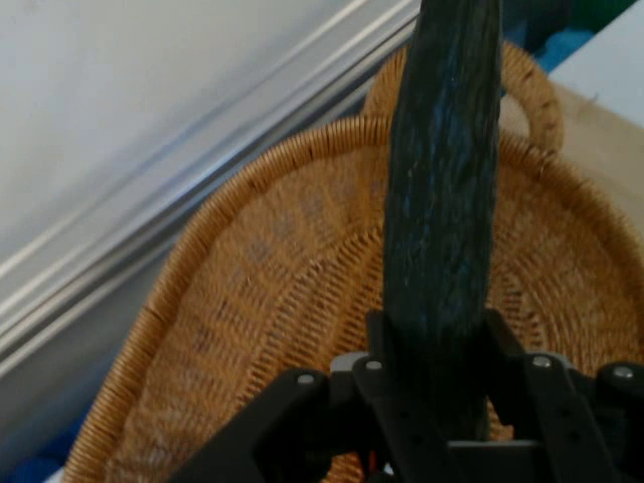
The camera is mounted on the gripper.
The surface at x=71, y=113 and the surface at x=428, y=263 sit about 14.5 inches from each other.
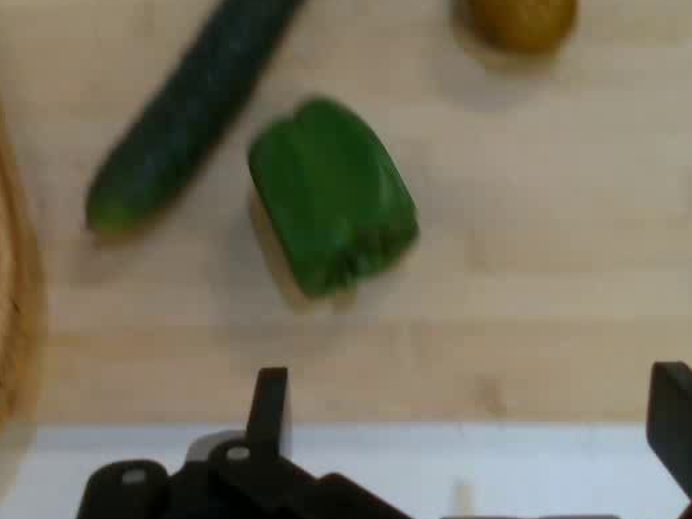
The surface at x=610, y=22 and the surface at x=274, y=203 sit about 8.4 inches from each other.
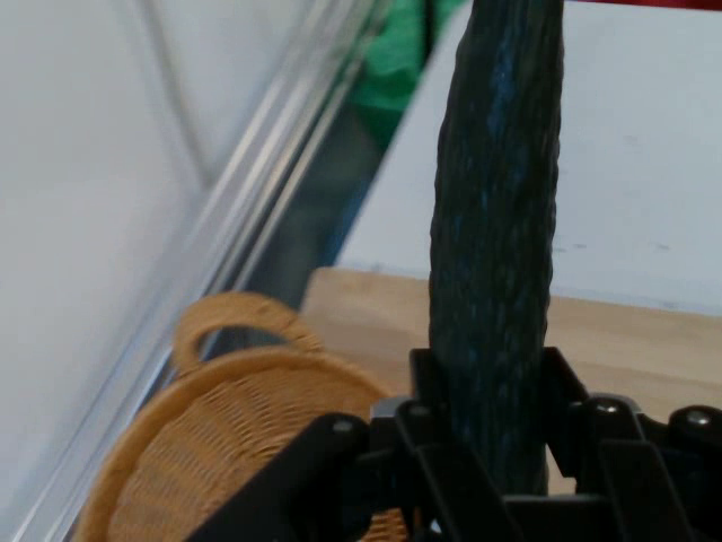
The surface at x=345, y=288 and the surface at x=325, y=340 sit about 1.8 inches from each other.
